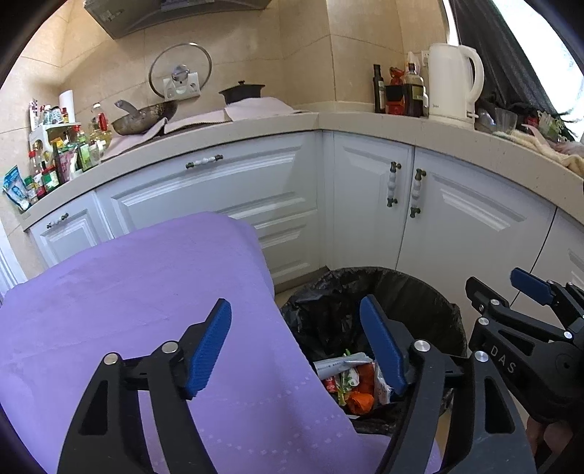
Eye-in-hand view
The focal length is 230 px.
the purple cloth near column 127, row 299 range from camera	23.7cm.
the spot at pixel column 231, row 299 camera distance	23.4cm.
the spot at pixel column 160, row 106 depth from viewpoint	61.5cm.
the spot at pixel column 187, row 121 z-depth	59.0cm.
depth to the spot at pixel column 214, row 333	8.7cm.
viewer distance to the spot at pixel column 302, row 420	12.3cm.
